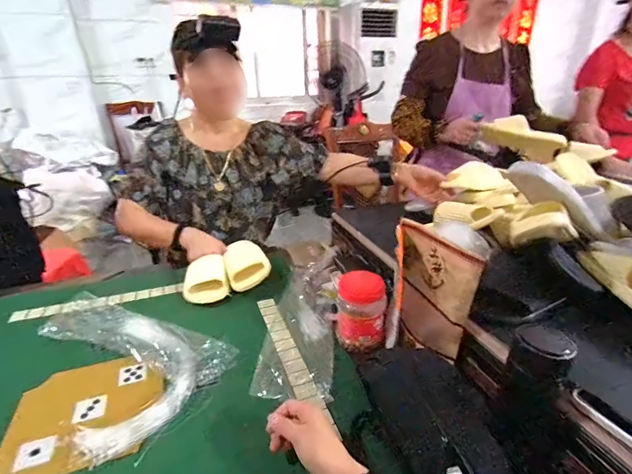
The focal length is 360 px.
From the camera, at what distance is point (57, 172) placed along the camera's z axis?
7.645ft

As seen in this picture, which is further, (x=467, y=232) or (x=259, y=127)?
(x=259, y=127)

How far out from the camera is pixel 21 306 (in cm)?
86.5

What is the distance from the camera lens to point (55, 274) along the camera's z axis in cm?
147.5

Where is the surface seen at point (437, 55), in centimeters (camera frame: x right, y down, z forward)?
(37.4, -55.6, 109.8)

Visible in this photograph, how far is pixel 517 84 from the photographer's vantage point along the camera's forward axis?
1222 millimetres

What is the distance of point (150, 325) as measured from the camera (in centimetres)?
71.9

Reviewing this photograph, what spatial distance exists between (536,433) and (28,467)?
683 mm

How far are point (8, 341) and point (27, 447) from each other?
0.29 meters

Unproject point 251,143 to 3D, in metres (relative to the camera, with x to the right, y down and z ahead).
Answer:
(-0.197, -0.281, 1.092)

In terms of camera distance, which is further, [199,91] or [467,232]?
[199,91]

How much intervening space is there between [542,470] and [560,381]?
119mm

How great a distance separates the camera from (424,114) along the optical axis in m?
1.14

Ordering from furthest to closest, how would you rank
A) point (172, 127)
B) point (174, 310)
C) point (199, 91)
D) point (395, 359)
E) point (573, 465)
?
point (172, 127), point (199, 91), point (174, 310), point (395, 359), point (573, 465)

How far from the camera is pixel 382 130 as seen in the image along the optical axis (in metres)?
1.69

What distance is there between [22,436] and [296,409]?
0.41 metres

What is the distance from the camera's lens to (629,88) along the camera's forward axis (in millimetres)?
1348

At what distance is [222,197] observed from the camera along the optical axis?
1053 millimetres

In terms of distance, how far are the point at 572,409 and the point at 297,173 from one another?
0.83 m

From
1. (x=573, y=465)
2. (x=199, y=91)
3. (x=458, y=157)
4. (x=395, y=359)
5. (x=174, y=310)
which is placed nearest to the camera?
(x=573, y=465)

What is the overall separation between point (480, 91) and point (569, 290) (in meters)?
0.81

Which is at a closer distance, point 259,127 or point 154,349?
point 154,349

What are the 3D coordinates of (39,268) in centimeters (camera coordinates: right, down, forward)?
(-81.1, 9.3, 106.9)
